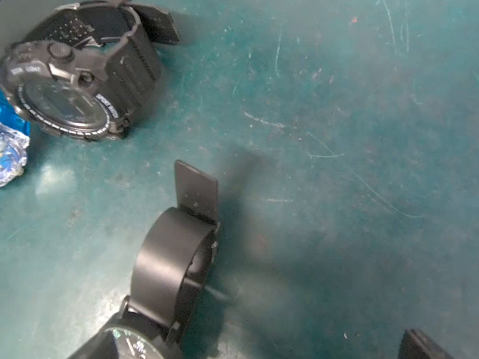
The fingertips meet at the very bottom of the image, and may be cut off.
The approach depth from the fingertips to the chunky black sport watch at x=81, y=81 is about 2.6 inches.
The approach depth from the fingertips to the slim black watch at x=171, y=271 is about 0.9 inches.
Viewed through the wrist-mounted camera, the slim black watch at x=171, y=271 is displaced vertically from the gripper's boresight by 0.4 inches up.
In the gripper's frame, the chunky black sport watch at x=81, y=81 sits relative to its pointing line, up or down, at 2.7 inches up.
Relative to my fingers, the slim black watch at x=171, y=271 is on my left.
